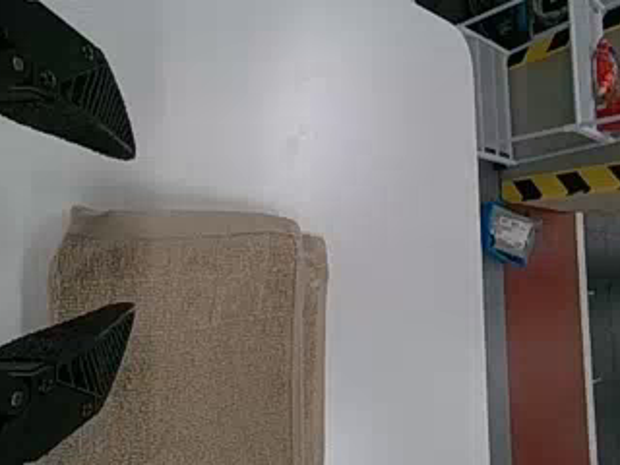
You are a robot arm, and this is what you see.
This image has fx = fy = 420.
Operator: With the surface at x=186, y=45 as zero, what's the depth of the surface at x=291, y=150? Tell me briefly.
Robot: Looks like 45 millimetres.
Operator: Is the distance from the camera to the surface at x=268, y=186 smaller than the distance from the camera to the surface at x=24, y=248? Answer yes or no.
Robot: No
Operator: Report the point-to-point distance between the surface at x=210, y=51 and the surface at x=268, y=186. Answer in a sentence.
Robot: It's about 97 millimetres.
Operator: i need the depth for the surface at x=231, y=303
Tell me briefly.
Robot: 263 millimetres or so.
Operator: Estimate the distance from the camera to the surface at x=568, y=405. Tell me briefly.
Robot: About 2354 millimetres.
